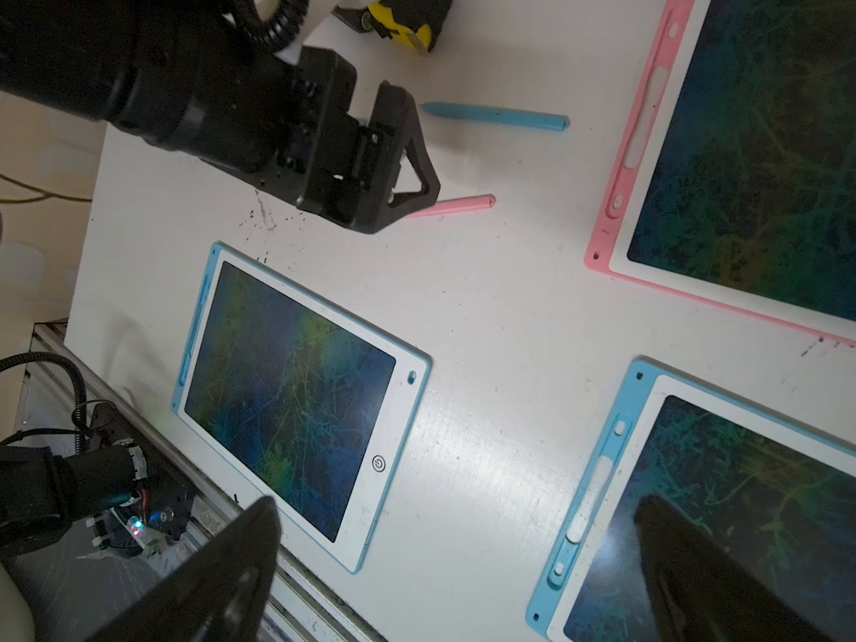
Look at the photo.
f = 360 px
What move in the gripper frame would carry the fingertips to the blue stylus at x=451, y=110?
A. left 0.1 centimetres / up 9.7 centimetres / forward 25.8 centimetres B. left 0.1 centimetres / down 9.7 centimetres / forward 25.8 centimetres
A
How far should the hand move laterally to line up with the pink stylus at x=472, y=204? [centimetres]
right 1.5 centimetres
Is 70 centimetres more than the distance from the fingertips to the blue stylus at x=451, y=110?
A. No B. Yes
B
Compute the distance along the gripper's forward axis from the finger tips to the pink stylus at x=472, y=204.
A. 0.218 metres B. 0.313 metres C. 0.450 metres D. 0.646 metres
A
